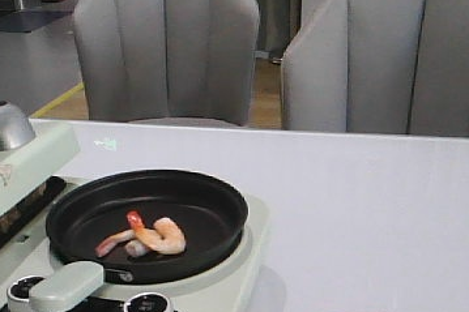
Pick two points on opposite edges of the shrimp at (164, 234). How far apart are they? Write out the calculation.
Physical size ≈ 4.3 cm
Endpoints: (132, 228), (184, 239)
Size in the image = √((184 − 132)² + (239 − 228)²) = 53 px
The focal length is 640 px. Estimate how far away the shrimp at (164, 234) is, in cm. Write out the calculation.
Distance = focal length × physical size ÷ size in the image = 640 × 4.3 ÷ 53 = 51.9 cm
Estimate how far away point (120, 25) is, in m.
1.741
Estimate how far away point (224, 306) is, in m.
0.438
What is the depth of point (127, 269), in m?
0.456
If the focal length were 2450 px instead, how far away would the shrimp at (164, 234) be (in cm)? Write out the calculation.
Distance = focal length × physical size ÷ size in the image = 2450 × 4.3 ÷ 53 = 198.8 cm
